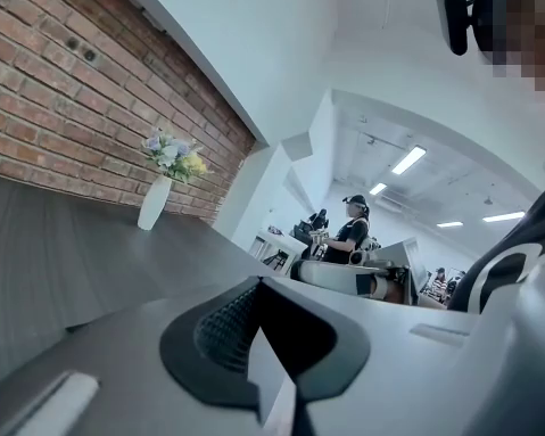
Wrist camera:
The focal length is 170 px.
Query: Find the distance between point (216, 123) and the camera. Don't use digits.
Result: Eighty-two centimetres
Query: Point (411, 244) — depth? Don't use digits.
Result: Nineteen centimetres
Query: Depth estimate for point (266, 44), please. Don't use digits.
Result: Sixty-three centimetres
Query: Do you think point (257, 164) or point (366, 284) is closer to the camera?
Result: Point (366, 284)
Query: How far into the scene is point (395, 225), counting from the camera? Don't use digits.
Result: Four hundred seventy-five centimetres
Query: Find the depth of point (394, 76). Don't use digits.
Result: One hundred one centimetres
